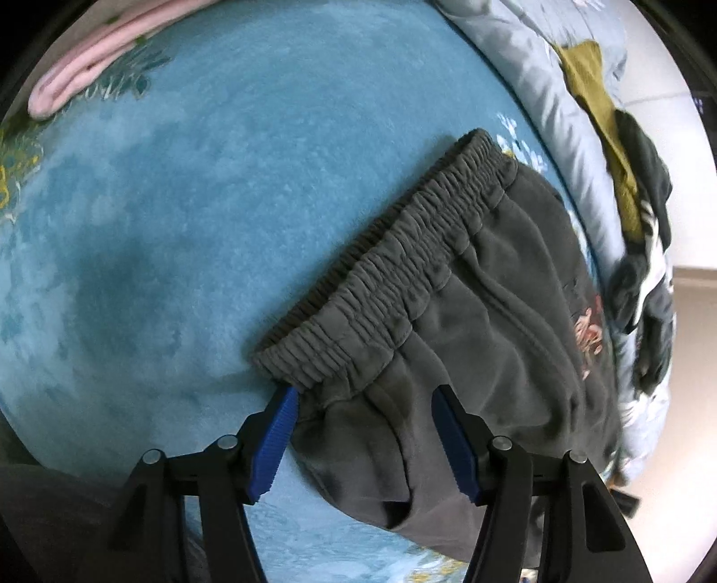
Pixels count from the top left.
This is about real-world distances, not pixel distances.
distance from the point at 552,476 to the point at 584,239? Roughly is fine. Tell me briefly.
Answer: That's roughly 37 cm.
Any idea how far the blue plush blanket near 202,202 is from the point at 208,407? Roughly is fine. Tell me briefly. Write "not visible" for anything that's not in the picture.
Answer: It comes to 11 cm.
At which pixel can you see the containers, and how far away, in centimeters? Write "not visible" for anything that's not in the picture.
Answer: not visible
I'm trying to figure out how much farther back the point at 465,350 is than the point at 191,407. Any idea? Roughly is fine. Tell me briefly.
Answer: About 3 cm further away.
